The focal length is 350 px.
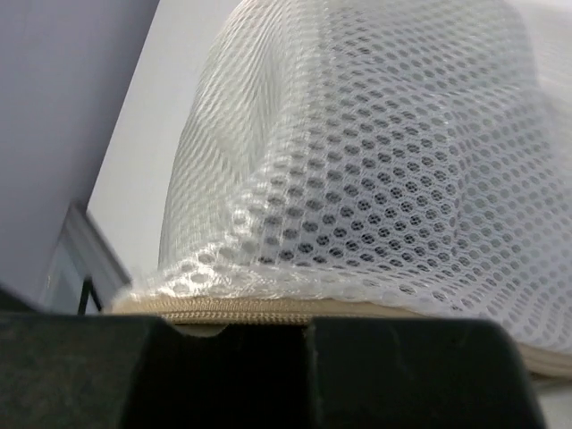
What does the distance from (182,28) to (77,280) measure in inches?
14.54

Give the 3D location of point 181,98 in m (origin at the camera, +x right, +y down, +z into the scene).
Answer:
(-0.119, -0.122, 0.374)

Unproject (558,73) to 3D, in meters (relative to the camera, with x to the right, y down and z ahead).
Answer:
(0.139, -0.073, 0.182)

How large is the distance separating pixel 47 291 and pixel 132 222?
0.27 meters

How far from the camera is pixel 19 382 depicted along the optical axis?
0.100 ft

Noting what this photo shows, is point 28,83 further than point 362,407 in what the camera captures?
Yes

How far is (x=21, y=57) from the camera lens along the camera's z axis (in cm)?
39.5

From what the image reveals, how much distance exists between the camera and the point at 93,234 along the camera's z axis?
0.48 meters

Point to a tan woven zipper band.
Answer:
(260, 310)

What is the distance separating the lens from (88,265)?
1.564 ft

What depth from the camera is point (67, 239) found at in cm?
51.8

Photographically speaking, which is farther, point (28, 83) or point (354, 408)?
point (28, 83)

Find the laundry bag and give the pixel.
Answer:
(358, 171)

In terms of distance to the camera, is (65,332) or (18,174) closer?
(65,332)

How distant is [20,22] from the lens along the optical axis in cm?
38.0

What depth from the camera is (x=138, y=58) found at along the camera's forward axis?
0.45m

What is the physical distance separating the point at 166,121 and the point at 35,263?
34.4 cm

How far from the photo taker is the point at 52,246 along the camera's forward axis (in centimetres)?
53.6
